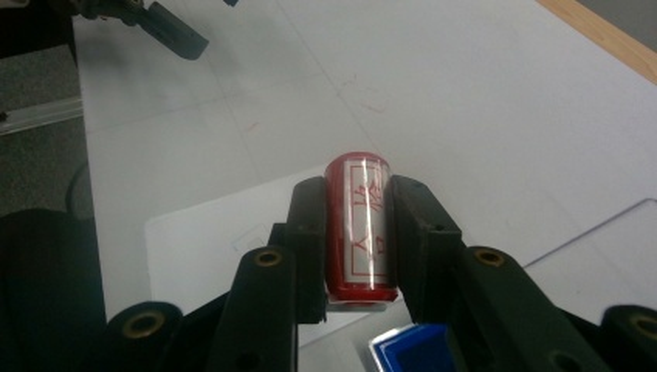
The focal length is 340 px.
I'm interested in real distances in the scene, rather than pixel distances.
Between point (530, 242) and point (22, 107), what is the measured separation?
1433mm

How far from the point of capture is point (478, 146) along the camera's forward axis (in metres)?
0.272

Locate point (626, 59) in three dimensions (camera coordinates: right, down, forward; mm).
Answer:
(342, -144, 383)

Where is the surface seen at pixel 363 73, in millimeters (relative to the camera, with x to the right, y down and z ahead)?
(33, -103, 310)

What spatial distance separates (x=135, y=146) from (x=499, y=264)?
25.5 centimetres

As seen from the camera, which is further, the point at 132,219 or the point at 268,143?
the point at 268,143

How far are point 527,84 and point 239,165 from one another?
0.279 m

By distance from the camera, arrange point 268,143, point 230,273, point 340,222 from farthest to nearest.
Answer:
point 268,143 > point 230,273 > point 340,222

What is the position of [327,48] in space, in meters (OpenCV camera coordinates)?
(0.000, -0.132, 0.326)

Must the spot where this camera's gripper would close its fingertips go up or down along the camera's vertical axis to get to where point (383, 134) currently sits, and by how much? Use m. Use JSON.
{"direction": "up", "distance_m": 0.048}

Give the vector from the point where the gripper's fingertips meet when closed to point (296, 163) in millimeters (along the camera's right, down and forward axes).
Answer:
(-32, -23, 136)

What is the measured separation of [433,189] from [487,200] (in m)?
0.040

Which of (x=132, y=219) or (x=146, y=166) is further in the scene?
(x=146, y=166)

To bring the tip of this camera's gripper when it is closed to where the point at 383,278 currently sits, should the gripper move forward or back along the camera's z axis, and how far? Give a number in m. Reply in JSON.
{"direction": "back", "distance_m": 0.029}

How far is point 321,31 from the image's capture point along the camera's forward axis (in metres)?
0.340

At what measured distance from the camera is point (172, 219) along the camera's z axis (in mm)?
216

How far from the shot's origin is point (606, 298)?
0.687 ft

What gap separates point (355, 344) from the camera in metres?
0.183

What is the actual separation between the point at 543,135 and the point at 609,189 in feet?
0.207

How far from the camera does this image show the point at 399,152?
26.2 cm

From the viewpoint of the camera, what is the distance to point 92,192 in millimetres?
223

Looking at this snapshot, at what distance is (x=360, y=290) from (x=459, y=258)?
25 mm

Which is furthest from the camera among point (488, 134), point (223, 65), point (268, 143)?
point (223, 65)

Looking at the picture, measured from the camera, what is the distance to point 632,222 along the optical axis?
24.2 centimetres

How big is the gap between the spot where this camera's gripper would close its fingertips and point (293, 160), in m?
0.144

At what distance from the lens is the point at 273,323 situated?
0.053 meters

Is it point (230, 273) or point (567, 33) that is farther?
point (567, 33)
